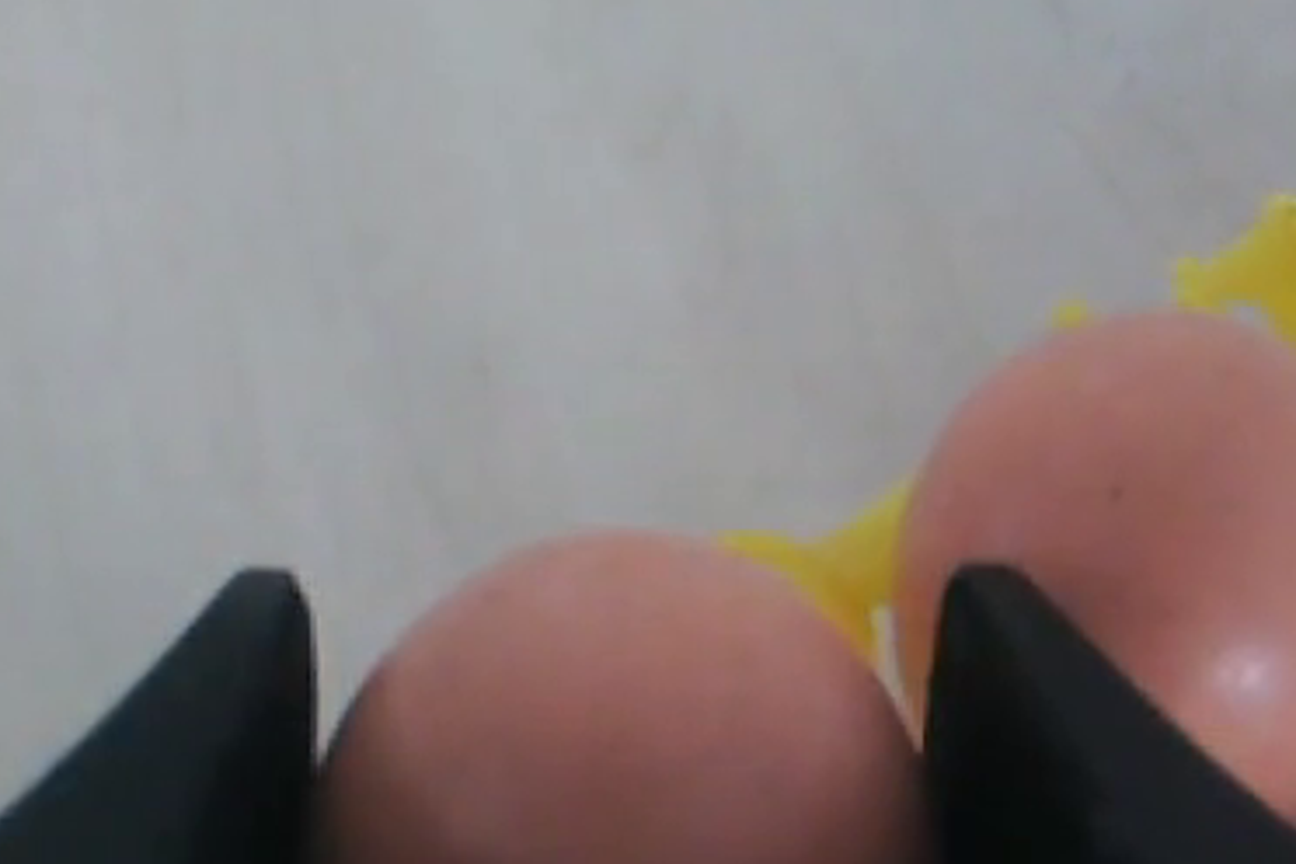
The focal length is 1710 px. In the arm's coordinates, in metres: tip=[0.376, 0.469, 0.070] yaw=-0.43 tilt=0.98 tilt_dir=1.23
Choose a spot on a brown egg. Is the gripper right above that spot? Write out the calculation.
Brown egg: at (614, 848)
Spot straight below the gripper: (627, 690)
Offset right in the picture ≈ 0.003 m
Offset up in the picture ≈ -0.018 m
Picture right, in the arm's axes = (cos(yaw), sin(yaw)) = (cos(-0.43), sin(-0.43)) = (0.909, -0.417)
Picture up, in the arm's axes = (-sin(yaw), cos(yaw)) = (0.417, 0.909)
Move = offset right × picture right + offset up × picture up = 0.003 × (0.909, -0.417) + (-0.018) × (0.417, 0.909) = (-0.005, -0.018) m
New position = tip + move = (0.376, 0.469) + (-0.005, -0.018) = (0.371, 0.451) m
Length of the move = √((-0.005)² + (-0.018)²) = 0.019 m
Lined up (within 0.02 m)? 0.019 < 0.02, so yes
